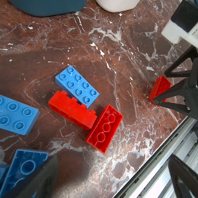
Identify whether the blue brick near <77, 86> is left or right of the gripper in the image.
Easy: left.
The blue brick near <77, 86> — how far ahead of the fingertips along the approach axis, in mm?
Approx. 104 mm.
